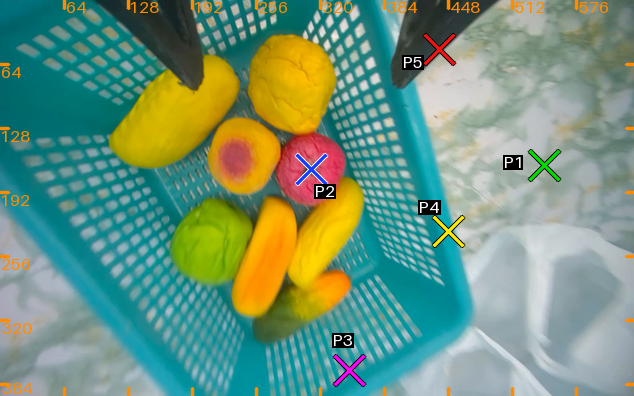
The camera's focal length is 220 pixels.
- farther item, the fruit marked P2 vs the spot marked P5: the fruit marked P2
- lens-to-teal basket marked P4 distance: 17.7 centimetres
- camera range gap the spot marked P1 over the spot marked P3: 8.6 centimetres
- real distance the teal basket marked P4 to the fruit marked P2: 12.2 centimetres
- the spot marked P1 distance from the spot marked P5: 38.0 centimetres
